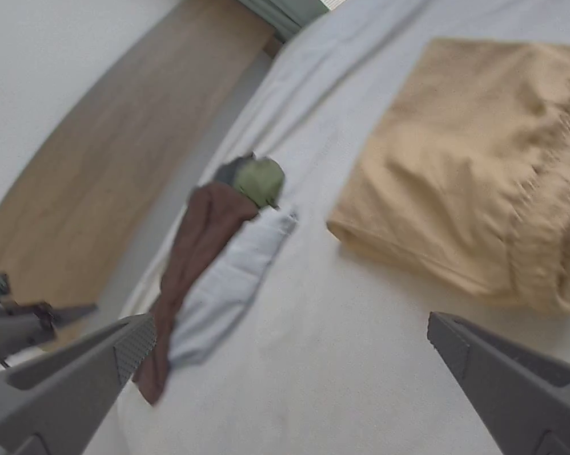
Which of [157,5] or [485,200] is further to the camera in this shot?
[157,5]

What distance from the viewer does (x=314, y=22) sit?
1.040 m

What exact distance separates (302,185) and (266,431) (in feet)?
1.063

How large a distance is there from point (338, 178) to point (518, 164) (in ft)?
0.818

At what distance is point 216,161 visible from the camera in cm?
91.5

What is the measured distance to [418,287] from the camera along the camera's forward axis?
0.228m

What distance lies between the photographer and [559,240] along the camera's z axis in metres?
0.109

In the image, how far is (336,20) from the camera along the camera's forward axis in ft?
2.657

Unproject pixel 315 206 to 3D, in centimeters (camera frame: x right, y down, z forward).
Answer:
(4.1, -2.8, 39.4)

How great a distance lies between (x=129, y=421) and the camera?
0.475m

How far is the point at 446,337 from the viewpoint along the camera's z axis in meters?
0.090

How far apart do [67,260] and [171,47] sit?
2.711 feet

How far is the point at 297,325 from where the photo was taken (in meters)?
0.314

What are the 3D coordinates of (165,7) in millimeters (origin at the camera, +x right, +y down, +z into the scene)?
(-515, -902, 970)

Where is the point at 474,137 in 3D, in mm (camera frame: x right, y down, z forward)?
(144, -63, 191)

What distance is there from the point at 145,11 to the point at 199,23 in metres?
0.232

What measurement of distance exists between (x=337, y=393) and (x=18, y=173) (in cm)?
102.2

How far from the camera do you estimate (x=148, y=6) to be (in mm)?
931

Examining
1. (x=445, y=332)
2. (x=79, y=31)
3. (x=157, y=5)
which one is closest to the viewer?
(x=445, y=332)

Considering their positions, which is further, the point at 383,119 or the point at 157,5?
the point at 157,5

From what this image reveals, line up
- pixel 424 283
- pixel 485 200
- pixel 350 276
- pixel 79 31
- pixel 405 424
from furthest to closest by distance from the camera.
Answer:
pixel 79 31
pixel 350 276
pixel 424 283
pixel 405 424
pixel 485 200

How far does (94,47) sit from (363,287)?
3.850 ft

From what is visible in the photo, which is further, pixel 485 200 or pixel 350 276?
pixel 350 276
